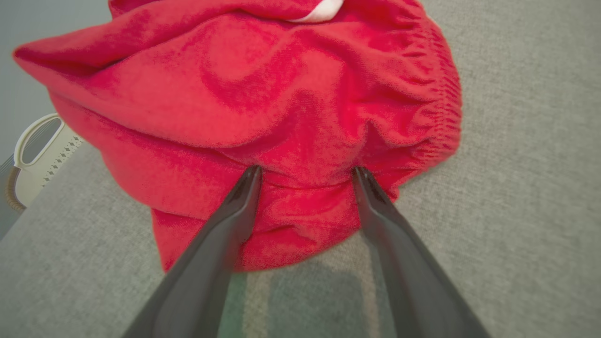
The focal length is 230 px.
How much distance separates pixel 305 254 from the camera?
8.6cm

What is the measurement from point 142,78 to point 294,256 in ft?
0.352

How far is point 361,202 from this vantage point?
0.284 feet

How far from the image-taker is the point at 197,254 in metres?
0.065

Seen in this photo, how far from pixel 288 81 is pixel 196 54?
0.050 meters

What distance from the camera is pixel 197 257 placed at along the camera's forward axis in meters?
0.064

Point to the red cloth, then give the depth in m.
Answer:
(263, 93), 0.095 m

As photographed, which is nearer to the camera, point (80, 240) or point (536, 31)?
point (80, 240)

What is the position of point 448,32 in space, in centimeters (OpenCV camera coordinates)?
(8.8, -7.7, 13.3)

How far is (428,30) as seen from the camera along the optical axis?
9.5 centimetres

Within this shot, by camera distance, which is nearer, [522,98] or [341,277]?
[341,277]

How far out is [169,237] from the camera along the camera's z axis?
9.3 centimetres

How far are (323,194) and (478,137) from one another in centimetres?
7.3

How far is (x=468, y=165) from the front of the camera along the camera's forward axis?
0.309 ft

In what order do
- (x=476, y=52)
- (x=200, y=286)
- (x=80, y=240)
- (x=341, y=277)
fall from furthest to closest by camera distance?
(x=476, y=52) → (x=80, y=240) → (x=341, y=277) → (x=200, y=286)

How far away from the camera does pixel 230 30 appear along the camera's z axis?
0.347 feet

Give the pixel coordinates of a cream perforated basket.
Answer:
(33, 160)

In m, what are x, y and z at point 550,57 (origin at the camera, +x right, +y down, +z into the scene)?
(0.137, -0.057, 0.118)

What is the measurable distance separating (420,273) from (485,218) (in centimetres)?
4.5
